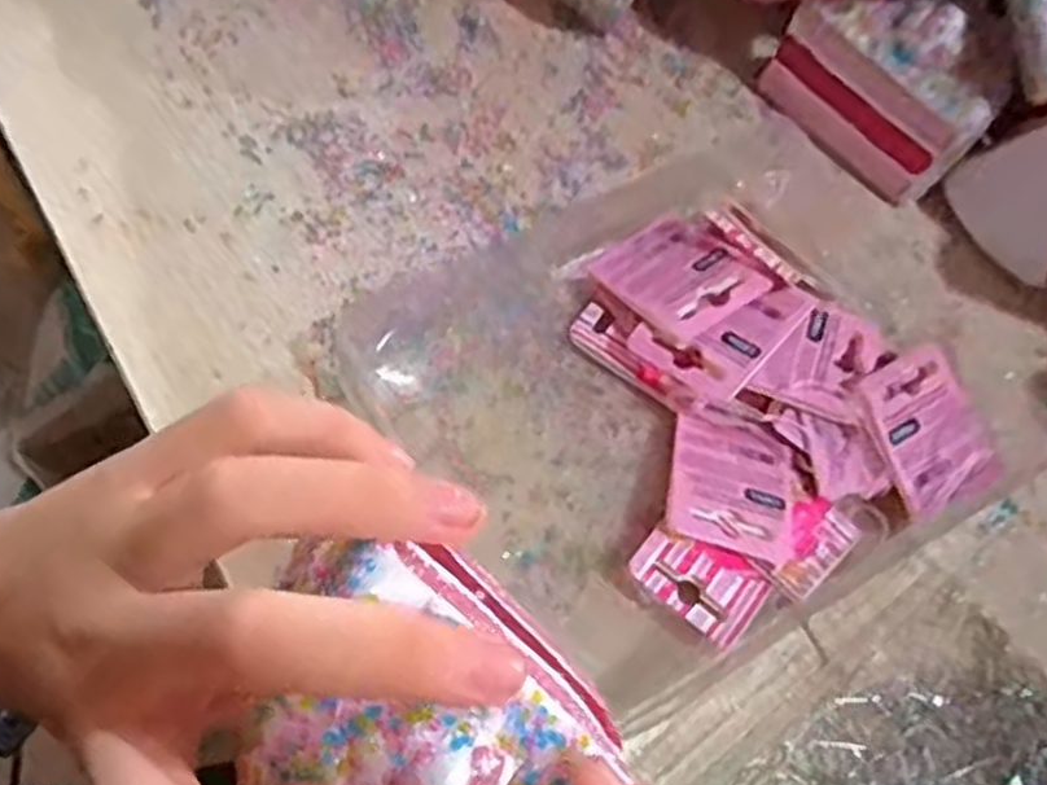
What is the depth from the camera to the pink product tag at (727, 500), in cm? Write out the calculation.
Edges: (755, 424), (756, 562)
True size across the view ≈ 5.0 cm
Apparent size = √((756 − 755)² + (562 − 424)²) = 138 px
Focal length ≈ 910 px
Depth = focal length × true size ÷ apparent size = 910 × 5.0 ÷ 138 = 33.0 cm
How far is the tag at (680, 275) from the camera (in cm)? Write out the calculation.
Edges: (586, 268), (773, 287)
True size across the view ≈ 7.2 cm
Apparent size = √((773 − 586)² + (287 − 268)²) = 188 px
Depth = focal length × true size ÷ apparent size = 910 × 7.2 ÷ 188 = 34.9 cm
